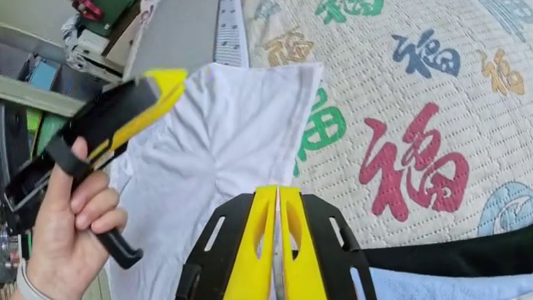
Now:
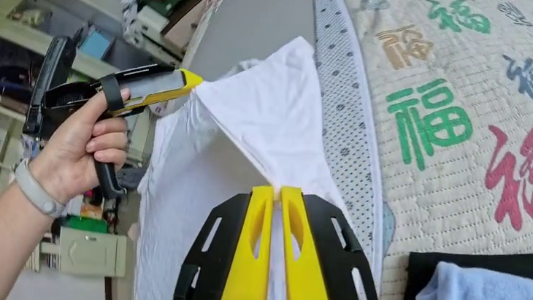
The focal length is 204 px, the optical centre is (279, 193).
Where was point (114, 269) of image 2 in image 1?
[101, 297]
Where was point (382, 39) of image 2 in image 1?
[268, 49]
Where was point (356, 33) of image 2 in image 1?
[247, 46]
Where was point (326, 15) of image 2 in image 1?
[225, 31]
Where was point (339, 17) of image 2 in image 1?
[235, 31]
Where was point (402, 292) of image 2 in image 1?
hidden
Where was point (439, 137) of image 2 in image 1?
[311, 141]
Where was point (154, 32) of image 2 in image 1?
[96, 54]
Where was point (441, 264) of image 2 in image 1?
hidden
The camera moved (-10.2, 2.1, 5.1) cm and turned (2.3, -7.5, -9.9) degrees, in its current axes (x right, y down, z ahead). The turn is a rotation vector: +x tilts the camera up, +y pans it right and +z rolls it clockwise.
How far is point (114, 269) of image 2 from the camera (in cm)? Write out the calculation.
In image 1: (101, 297)
Lens distortion: too large to triangulate
Estimated depth ≈ 154.8 cm
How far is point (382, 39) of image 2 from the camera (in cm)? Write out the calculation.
In image 1: (268, 49)
Lens distortion: too large to triangulate
Estimated depth ≈ 24.3 cm
